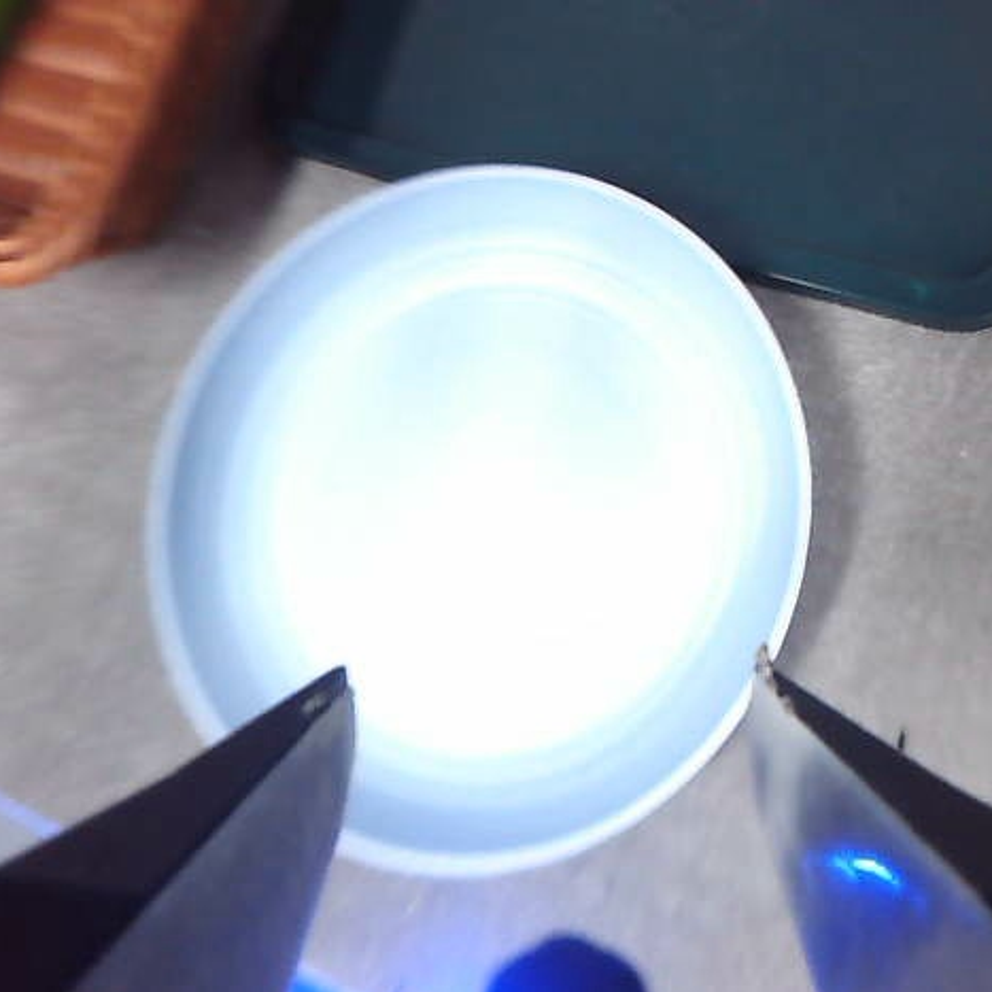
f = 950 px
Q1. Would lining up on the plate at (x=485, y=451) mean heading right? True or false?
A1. false

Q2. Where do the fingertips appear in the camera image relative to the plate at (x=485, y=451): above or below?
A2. below

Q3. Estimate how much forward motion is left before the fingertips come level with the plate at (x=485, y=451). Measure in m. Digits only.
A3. 0.182

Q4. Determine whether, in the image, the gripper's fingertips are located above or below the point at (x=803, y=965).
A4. above

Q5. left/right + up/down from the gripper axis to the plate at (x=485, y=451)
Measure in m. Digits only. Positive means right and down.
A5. -0.022, 0.020

